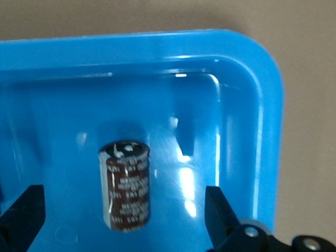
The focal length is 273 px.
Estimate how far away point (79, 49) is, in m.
0.132
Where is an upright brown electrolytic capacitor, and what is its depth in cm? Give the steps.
Pixel: (126, 186)
Opposite edges: (124, 140), (125, 232)
Apparent span = sqrt((125 - 124)^2 + (232 - 140)^2) = 92 px
Actual span ≈ 5.3 cm
Distance = focal length * actual span / apparent span = 273 * 5.3 / 92 = 15.7 cm
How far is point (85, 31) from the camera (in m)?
0.161
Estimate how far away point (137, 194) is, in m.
0.154
